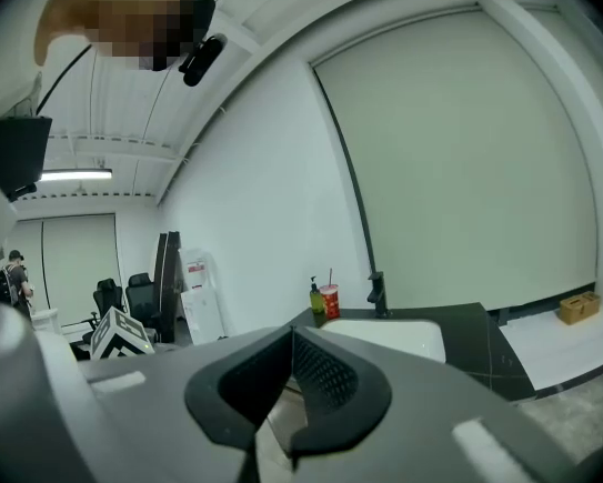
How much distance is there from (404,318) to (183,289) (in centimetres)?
274.2

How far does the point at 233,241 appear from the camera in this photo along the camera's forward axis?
4.533 feet

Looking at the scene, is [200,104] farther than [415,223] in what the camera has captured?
Yes

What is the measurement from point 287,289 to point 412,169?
103.8 cm

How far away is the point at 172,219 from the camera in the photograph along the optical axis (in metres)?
2.39

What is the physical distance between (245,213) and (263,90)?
3.437ft

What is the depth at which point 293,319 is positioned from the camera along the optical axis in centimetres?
76.2

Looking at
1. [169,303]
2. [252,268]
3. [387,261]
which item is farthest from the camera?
[169,303]

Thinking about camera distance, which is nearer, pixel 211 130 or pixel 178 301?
pixel 211 130

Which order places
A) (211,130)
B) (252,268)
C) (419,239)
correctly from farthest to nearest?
(211,130), (252,268), (419,239)

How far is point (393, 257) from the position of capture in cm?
87.5

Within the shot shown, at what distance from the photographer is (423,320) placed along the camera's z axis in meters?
0.49

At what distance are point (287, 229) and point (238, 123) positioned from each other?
1.11 meters

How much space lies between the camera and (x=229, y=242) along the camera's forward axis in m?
1.42

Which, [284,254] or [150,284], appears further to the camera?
[150,284]

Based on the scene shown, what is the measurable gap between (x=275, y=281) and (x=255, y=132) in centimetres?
114.6

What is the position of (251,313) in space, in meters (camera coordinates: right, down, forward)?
(-0.428, 0.622, 1.330)

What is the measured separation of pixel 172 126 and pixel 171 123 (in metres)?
0.04

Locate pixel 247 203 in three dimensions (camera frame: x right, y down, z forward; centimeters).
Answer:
(-42.3, -29.7, 124.9)

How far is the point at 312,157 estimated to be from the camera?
2.976ft

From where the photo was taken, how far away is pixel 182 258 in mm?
1493

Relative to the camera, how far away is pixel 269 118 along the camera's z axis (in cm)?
106.5

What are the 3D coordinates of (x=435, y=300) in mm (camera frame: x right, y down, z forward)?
(737, 318, 747)
